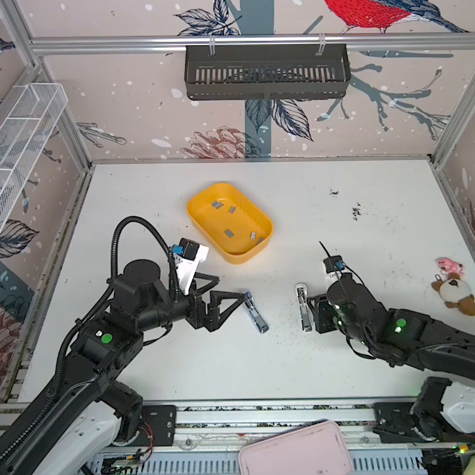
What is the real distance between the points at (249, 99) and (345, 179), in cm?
39.6
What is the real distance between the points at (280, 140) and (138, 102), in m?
0.463
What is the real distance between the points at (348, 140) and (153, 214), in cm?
67.8
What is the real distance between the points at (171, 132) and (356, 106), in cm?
58.9
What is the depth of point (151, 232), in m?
0.633
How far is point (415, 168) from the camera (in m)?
1.211
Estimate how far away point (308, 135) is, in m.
1.220
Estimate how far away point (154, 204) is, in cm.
113.8
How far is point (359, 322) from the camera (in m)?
0.611
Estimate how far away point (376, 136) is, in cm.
121.7
